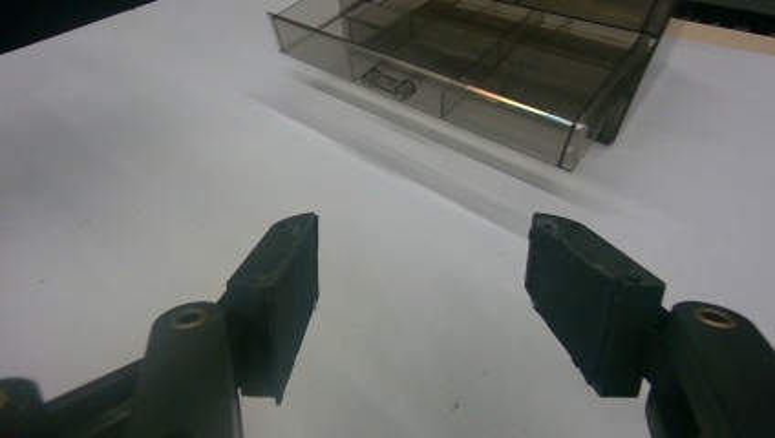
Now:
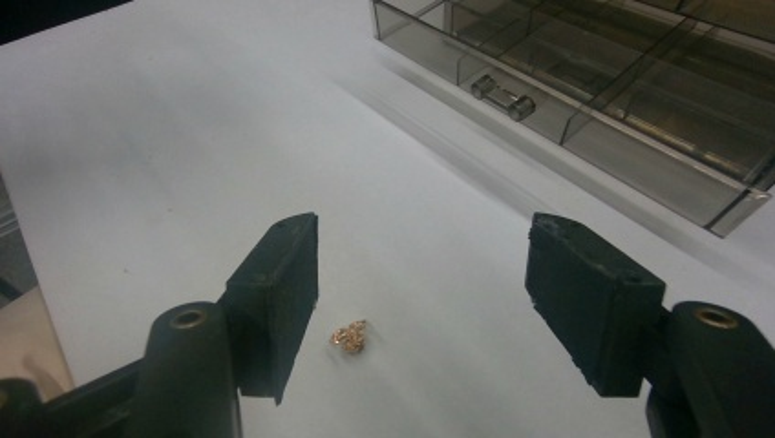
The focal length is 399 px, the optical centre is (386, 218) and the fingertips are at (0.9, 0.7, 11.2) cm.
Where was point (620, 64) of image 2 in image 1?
[484, 50]
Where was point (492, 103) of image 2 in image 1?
[380, 89]
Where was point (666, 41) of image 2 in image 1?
[518, 30]
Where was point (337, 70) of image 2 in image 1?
[249, 85]
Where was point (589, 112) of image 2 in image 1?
[455, 84]
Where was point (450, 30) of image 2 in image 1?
[348, 37]
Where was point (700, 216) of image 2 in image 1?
[552, 156]
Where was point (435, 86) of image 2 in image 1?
[341, 90]
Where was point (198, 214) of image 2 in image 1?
[116, 223]
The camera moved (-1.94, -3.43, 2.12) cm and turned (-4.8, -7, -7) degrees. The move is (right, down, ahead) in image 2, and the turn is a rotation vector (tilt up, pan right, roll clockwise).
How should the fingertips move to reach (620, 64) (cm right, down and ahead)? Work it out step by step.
Match in image 1: (484, 50)
Lens distortion: small
Without the rotation = (484, 50) rotated by (4.8, 7, 7) degrees = (567, 18)
Disparity in x = 567 - 620 = -53 px
Pixels from centre = 567 - 386 = 181 px
Depth = (focal length * move right - pixels from centre * move ahead) / disparity = (399 * (-1.94) - 181 * 2.12) / (-53) = (-774.06 - 383.72) / (-53) = -1157.78 / (-53) = 21.8 cm
Right of the camera ≈ 12.9 cm
Down from the camera ≈ -8.5 cm
From the fingertips = (right, down, depth) - fingertips = (12.9, -8.5, 21.8) - (0.9, 0.7, 11.2) = (12.0, -9.2, 10.6) cm
Would closing now pinch that exact spot? no
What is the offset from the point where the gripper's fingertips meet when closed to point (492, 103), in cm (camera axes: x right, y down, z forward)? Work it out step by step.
Match in image 1: (380, 89)
Lens distortion: small
Without the rotation = (380, 89) rotated by (4.8, 7, 7) degrees = (448, 53)
Disparity in y = 53 - 103 = -50 px
Pixels from centre = 53 - 218 = -165 px
Depth = (focal length * move down - pixels from centre * move ahead) / disparity = (399 * (-3.43) - (-165) * 2.12) / (-50) = (-1368.57 - (-349.8)) / (-50) = -1018.77 / (-50) = 20.4 cm
Right of the camera = (x - centre x) * depth / focal length = (492 - 386) * 20.4 / 399 = 5.4 cm
Down from the camera = (y - centre y) * depth / focal length = (103 - 218) * 20.4 / 399 = -5.9 cm
From the fingertips = (right, down, depth) - fingertips = (5.4, -5.9, 20.4) - (0.9, 0.7, 11.2) = (4.5, -6.6, 9.2) cm
Would closing now pinch that exact spot? no
